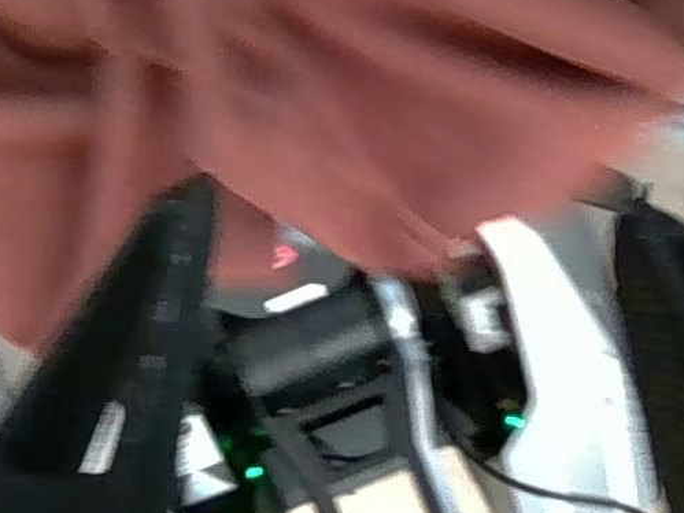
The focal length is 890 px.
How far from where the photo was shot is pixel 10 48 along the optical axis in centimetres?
20.6

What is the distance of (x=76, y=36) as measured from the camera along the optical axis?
20.4 cm

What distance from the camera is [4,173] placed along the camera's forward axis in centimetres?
22.1

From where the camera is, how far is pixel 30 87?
0.686 ft
